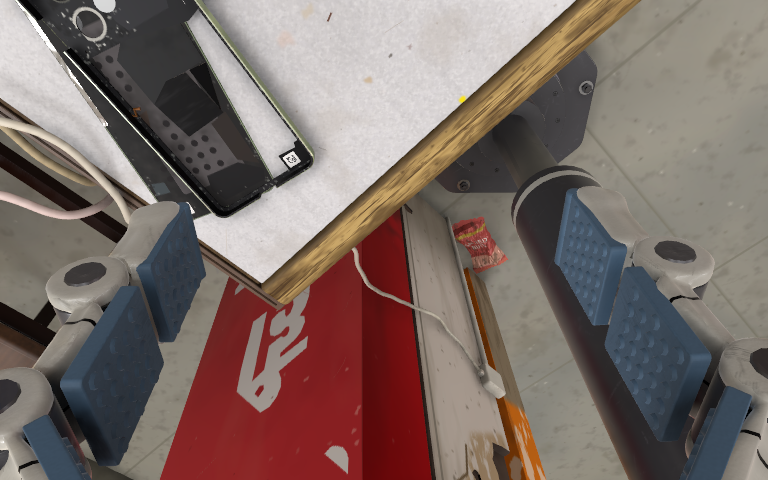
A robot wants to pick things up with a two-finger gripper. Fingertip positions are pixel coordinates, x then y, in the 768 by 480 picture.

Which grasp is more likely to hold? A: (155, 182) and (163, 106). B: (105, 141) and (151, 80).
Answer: B

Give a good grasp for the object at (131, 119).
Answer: [[144, 161], [171, 127]]

